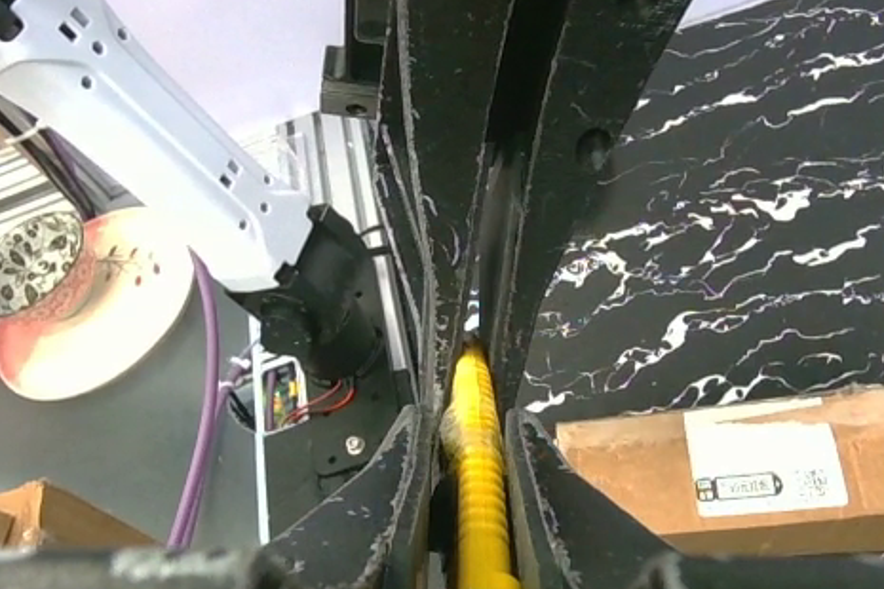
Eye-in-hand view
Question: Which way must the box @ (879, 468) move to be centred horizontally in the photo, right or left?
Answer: Left.

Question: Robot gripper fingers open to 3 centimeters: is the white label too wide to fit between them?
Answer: Yes.

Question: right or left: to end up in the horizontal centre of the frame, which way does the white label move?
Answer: Left.

